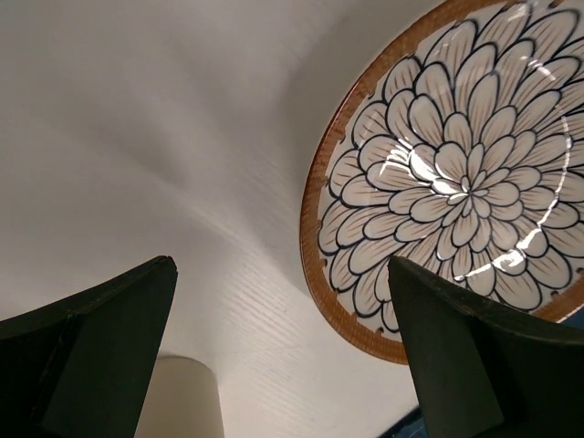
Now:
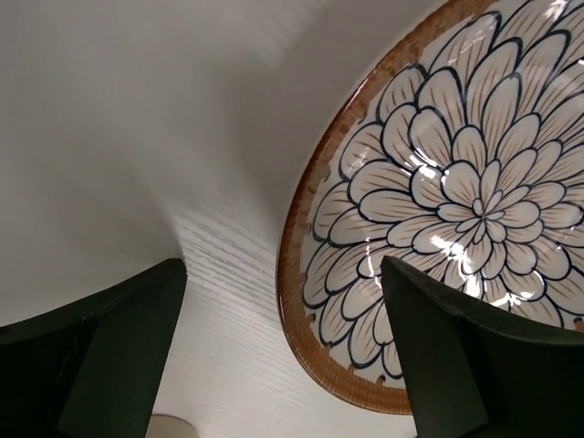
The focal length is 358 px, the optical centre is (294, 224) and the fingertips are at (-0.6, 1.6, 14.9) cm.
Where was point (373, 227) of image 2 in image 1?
[377, 194]
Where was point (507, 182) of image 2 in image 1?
[490, 163]
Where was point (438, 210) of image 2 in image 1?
[432, 183]
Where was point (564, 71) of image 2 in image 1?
[533, 73]
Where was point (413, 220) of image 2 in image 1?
[411, 190]
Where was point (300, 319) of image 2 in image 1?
[315, 259]
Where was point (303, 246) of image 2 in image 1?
[321, 196]
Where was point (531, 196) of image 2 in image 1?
[511, 178]
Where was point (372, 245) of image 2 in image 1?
[376, 209]
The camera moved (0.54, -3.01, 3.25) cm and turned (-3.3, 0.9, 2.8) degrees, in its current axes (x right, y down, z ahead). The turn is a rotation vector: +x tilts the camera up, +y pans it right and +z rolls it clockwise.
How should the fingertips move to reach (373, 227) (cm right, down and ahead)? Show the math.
In image 1: (377, 194)
Lens distortion: small
Without the rotation = (377, 194) rotated by (3.3, -0.9, -2.8) degrees = (370, 169)
Disparity in y = 169 − 227 = -58 px
Pixels from centre = 169 − 224 = -55 px
Depth = (focal length × move down − pixels from centre × move ahead) / disparity = (358 × (-3.01) − (-55) × 3.25) / (-58) = (-1077.58 − (-178.75)) / (-58) = -898.83 / (-58) = 15.5 cm
Right of the camera = (x − centre x) × depth / focal length = (373 − 294) × 15.5 / 358 = 3.4 cm
Down from the camera = (y − centre y) × depth / focal length = (227 − 224) × 15.5 / 358 = 0.1 cm
From the fingertips = (right, down, depth) − fingertips = (3.4, 0.1, 15.5) − (-0.6, 1.6, 14.9) = (4.0, -1.5, 0.6) cm
Would the fingertips close on that exact spot? maybe
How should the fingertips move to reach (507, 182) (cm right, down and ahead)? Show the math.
In image 1: (490, 163)
Lens distortion: small
Without the rotation = (490, 163) rotated by (3.3, -0.9, -2.8) degrees = (481, 133)
Disparity in y = 133 − 182 = -49 px
Pixels from centre = 133 − 224 = -91 px
Depth = (focal length × move down − pixels from centre × move ahead) / disparity = (358 × (-3.01) − (-91) × 3.25) / (-49) = (-1077.58 − (-295.75)) / (-49) = -781.83 / (-49) = 16.0 cm
Right of the camera = (x − centre x) × depth / focal length = (507 − 294) × 16.0 / 358 = 9.5 cm
Down from the camera = (y − centre y) × depth / focal length = (182 − 224) × 16.0 / 358 = -1.9 cm
From the fingertips = (right, down, depth) − fingertips = (9.5, -1.9, 16.0) − (-0.6, 1.6, 14.9) = (10.1, -3.5, 1.1) cm
Would the fingertips close on that exact spot? no
